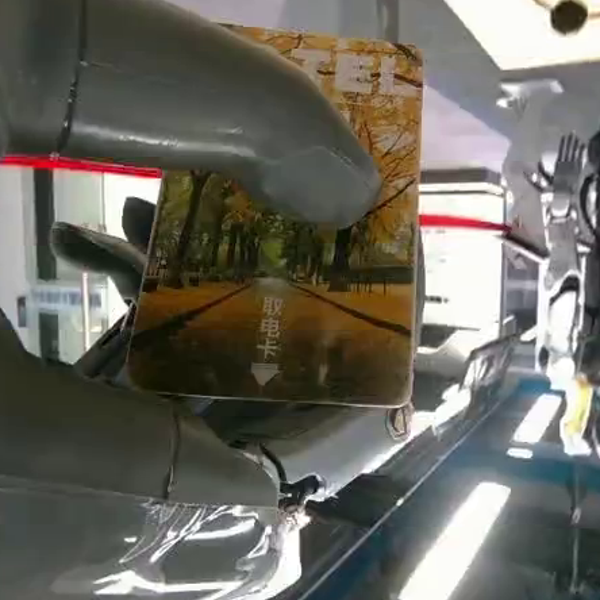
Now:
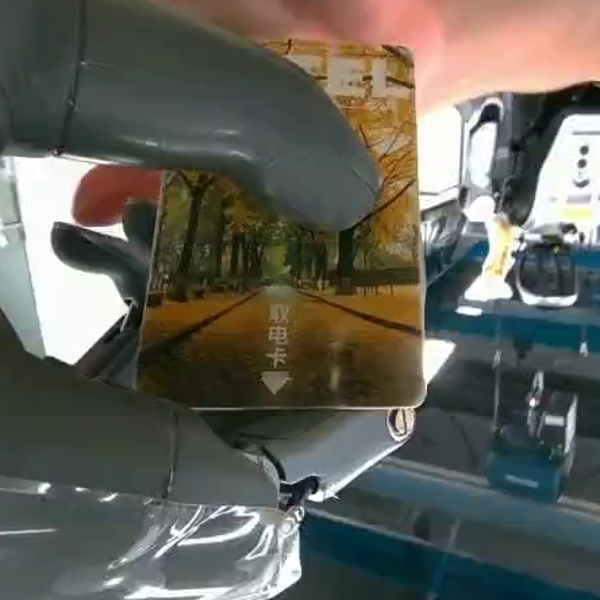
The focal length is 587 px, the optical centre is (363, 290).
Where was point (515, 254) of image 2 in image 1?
[592, 410]
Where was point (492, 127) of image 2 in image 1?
[571, 293]
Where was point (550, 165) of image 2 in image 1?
out of view
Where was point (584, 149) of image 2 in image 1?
out of view
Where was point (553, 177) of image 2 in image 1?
out of view
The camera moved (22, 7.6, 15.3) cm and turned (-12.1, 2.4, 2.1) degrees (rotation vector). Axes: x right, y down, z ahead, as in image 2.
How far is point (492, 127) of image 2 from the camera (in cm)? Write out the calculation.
Match in image 1: (571, 293)
Lens distortion: small
Corrected for the turn = (571, 293) rotated by (12.1, -2.4, -2.1) degrees = (546, 161)
Shift in x = 546 − 492 = 54 px
Pixels from centre = 546 − 363 = 183 px
Depth = (focal length × move right − pixels from centre × move ahead) ÷ shift = (587 × 22 − 183 × 15.3) ÷ 54 = (12914 − 2799.9) ÷ 54 = 10114.1 ÷ 54 = 187.3 cm
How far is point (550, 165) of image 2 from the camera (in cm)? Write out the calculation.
Match in image 1: out of view, so can't triangulate
Depth by eye ≈ 182.7 cm
